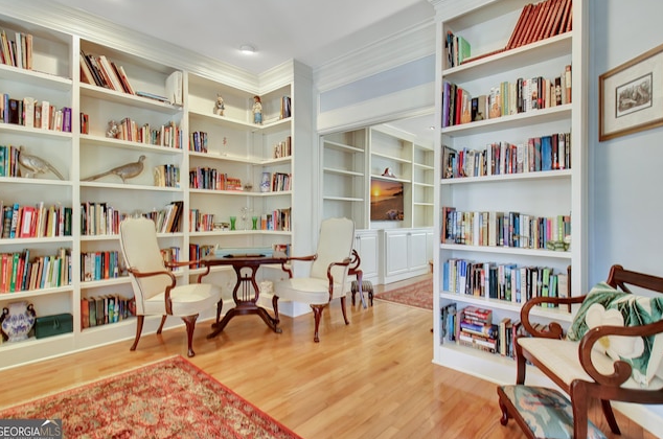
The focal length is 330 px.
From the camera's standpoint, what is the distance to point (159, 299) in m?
2.74

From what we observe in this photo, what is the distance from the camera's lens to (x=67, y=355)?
8.80 ft

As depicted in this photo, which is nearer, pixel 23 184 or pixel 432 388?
pixel 432 388

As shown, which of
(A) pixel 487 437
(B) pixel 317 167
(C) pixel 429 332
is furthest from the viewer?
(B) pixel 317 167

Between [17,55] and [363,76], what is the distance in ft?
9.70

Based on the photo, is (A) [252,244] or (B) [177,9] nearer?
(B) [177,9]

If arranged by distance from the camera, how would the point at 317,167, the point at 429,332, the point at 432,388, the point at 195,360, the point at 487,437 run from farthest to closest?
1. the point at 317,167
2. the point at 429,332
3. the point at 195,360
4. the point at 432,388
5. the point at 487,437

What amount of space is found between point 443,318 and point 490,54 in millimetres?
1989

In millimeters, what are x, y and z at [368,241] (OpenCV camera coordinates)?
(594, 359, 5193)

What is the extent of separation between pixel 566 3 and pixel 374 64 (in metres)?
1.69

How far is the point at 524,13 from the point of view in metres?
2.19

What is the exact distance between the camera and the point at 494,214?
2349 millimetres

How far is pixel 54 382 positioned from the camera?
2242mm

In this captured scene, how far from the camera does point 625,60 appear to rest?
1889 millimetres

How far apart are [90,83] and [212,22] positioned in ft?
4.00

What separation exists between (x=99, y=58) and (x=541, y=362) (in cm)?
405

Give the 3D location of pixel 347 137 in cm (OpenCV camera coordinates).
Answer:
(27, -134, 531)

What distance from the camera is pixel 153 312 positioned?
2716 millimetres

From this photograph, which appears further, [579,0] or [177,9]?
[177,9]

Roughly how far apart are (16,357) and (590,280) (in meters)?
4.14

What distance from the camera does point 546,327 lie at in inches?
85.9

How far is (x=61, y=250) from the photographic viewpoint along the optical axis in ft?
9.13

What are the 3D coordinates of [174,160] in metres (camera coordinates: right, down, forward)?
(-1.73, -0.65, 3.56)
